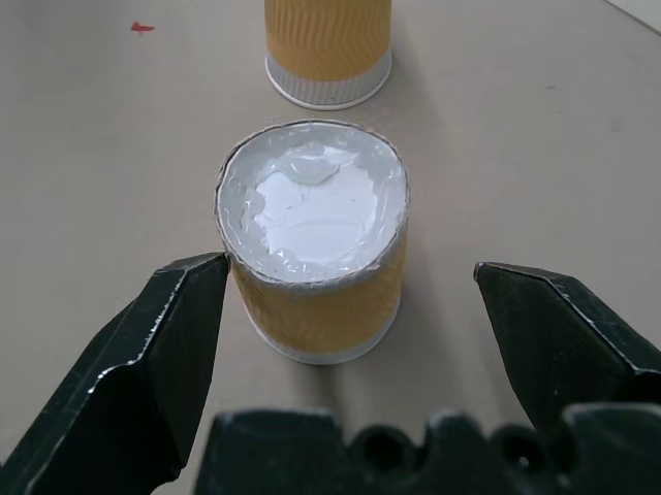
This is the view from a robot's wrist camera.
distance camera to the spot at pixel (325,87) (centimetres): 18.7
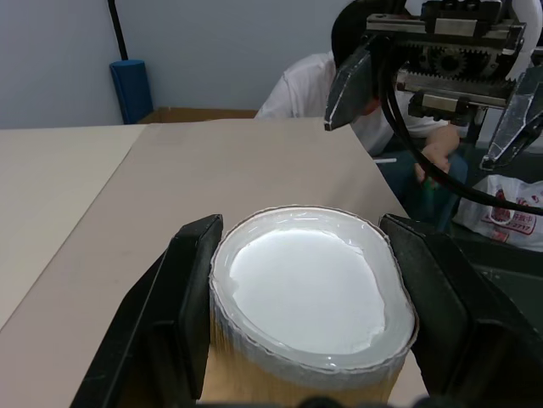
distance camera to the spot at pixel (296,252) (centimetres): 9.1
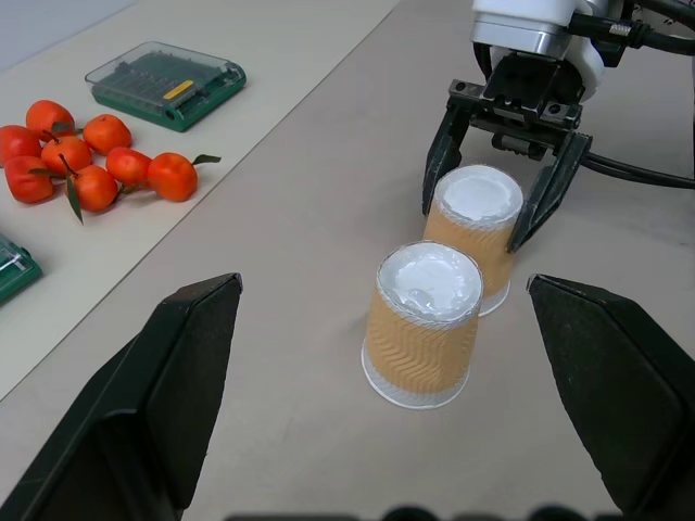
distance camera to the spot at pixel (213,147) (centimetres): 43.6
